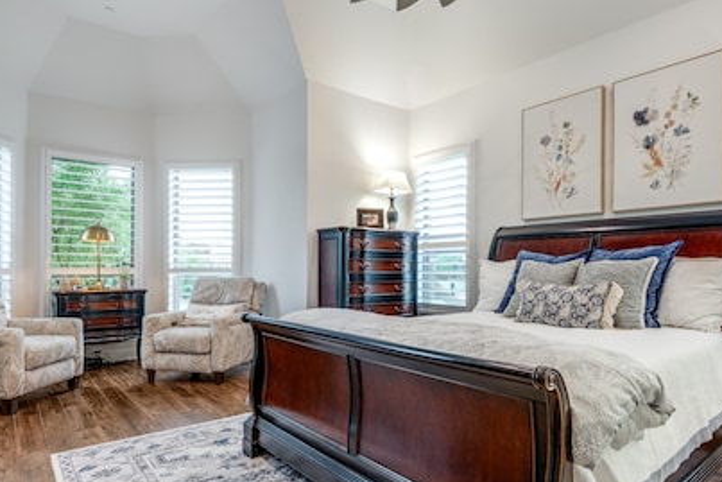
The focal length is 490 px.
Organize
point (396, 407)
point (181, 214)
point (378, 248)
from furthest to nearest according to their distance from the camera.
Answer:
point (181, 214) > point (378, 248) > point (396, 407)

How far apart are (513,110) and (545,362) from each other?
3574mm

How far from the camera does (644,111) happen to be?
3.49 metres

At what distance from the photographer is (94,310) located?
5545 millimetres

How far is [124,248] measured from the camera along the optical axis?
6.25 metres

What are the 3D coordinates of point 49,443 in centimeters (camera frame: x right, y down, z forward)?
(-199, 133, 333)

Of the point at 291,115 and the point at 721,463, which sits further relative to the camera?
the point at 291,115

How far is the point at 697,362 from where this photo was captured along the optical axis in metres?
2.06

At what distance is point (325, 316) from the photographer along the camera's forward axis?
8.73 feet

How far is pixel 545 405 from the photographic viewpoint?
1291 mm

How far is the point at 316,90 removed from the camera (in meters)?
5.08

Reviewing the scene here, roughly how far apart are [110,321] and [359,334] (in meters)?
4.41

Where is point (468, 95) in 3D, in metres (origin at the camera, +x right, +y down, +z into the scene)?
(1.13, -1.46, 5.01)

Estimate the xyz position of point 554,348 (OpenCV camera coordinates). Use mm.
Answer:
(679, 376, 1604)

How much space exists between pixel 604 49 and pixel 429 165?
210 centimetres

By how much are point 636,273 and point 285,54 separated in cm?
378

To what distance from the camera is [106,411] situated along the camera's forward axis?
402 cm

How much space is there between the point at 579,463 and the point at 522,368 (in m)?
0.30

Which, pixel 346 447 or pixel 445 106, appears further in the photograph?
pixel 445 106

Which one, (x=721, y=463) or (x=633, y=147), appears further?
(x=633, y=147)

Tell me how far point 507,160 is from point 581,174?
0.82m

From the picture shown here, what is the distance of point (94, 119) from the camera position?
20.2 ft

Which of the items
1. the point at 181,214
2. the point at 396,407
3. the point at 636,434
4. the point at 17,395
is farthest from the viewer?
the point at 181,214
